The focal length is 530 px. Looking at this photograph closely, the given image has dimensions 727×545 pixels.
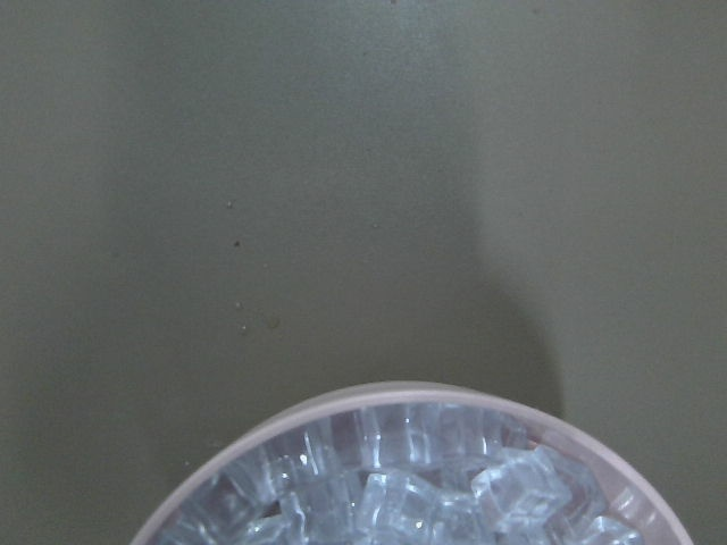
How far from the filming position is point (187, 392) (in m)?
0.246

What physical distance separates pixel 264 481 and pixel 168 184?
0.137 meters

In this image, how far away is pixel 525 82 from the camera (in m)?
0.245

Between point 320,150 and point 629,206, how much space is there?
0.150 m

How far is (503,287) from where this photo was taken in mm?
252

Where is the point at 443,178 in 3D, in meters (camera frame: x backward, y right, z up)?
(-0.246, 0.037, 0.043)

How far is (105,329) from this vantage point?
241 mm

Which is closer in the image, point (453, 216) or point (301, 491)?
point (301, 491)

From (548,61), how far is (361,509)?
0.210m

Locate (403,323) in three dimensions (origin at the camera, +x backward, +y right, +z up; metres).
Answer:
(-0.250, 0.019, -0.025)

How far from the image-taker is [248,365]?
24.7 centimetres

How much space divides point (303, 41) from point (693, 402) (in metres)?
0.258

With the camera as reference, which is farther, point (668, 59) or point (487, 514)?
point (668, 59)

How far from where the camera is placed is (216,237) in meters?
0.241

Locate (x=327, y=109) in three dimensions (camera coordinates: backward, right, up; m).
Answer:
(-0.240, -0.017, 0.074)

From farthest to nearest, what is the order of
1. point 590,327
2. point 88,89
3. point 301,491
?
1. point 590,327
2. point 88,89
3. point 301,491

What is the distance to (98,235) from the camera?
0.238 metres

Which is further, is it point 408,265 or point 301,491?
point 408,265

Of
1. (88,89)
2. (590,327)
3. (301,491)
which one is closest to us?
(301,491)

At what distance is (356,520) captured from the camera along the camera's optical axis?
19.1cm

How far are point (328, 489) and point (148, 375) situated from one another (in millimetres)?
109

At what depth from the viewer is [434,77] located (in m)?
0.242

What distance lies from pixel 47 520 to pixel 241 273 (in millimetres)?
149
